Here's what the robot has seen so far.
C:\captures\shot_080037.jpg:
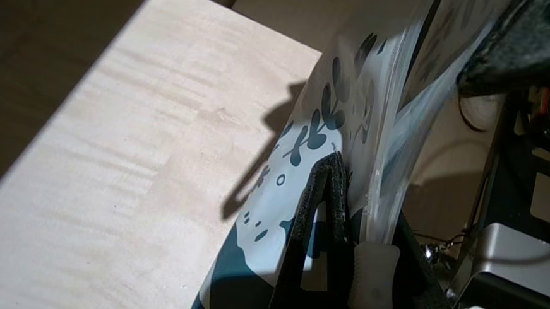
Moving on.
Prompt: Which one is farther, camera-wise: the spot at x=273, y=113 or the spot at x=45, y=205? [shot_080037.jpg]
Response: the spot at x=273, y=113

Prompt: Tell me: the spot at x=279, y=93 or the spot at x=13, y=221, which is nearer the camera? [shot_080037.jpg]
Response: the spot at x=13, y=221

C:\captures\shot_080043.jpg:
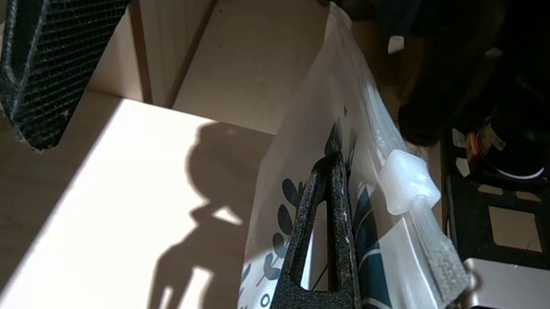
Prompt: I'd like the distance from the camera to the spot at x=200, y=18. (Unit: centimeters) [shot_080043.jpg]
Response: 156.1 cm

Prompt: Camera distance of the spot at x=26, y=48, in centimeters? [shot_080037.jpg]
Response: 29.5 cm

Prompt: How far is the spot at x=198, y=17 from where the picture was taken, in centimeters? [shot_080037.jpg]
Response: 32.2 cm

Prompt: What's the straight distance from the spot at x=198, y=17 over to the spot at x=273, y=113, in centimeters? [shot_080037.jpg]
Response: 9.7 cm

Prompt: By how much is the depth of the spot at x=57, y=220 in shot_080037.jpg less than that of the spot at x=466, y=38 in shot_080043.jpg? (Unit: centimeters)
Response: 89.7 cm

